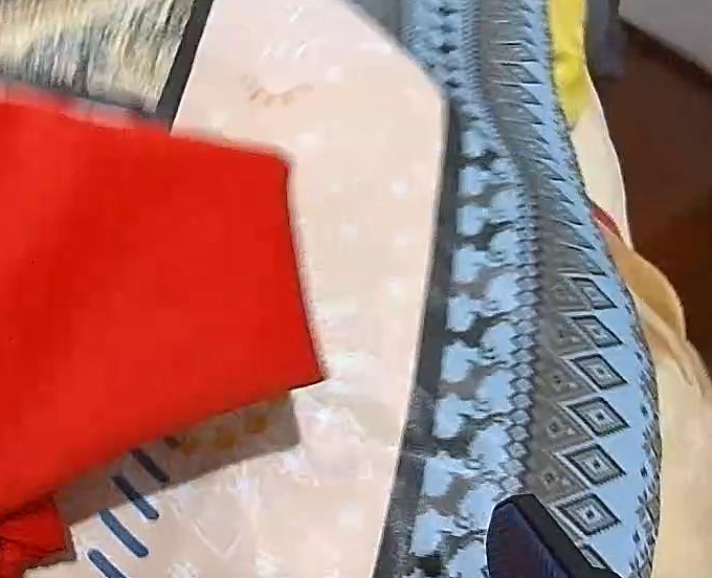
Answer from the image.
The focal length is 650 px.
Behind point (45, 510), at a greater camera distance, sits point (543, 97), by 7 in.
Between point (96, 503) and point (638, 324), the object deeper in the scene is point (638, 324).
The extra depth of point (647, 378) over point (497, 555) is 4 in.
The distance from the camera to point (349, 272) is 8 in.
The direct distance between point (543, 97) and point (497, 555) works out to 10 in.
